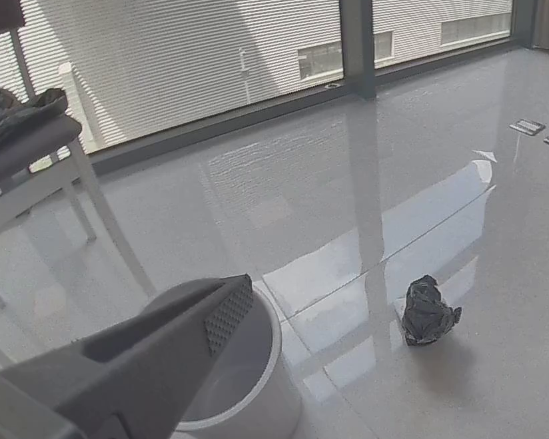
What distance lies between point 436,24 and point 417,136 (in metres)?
0.934

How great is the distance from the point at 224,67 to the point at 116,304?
94.8 cm

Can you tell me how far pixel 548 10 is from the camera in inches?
57.39

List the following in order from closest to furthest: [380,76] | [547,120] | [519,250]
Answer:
1. [519,250]
2. [547,120]
3. [380,76]

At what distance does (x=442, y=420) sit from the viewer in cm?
51.5

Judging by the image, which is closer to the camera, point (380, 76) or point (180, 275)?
point (180, 275)

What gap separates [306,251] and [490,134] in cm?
81.5

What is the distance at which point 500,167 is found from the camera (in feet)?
3.038

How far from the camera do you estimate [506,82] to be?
137.9 cm

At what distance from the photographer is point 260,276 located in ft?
2.819

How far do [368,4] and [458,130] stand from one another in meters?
0.669

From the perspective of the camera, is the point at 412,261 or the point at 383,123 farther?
the point at 383,123

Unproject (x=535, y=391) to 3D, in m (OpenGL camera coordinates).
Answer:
(0.402, -0.335, -0.480)

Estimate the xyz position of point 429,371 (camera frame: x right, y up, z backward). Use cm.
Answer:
(25.0, -28.8, -58.4)

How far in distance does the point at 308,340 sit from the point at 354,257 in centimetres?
22.9

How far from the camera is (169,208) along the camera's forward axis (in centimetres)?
112.0

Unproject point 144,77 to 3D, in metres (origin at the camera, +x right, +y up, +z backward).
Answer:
(-0.517, 0.492, -1.277)

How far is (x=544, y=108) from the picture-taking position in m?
1.111

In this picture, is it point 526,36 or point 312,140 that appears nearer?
point 312,140

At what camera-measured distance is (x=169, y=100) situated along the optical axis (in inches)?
53.61

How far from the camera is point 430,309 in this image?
0.519 metres

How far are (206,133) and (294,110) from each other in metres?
0.389

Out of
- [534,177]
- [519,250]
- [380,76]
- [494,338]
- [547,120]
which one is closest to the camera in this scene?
[494,338]
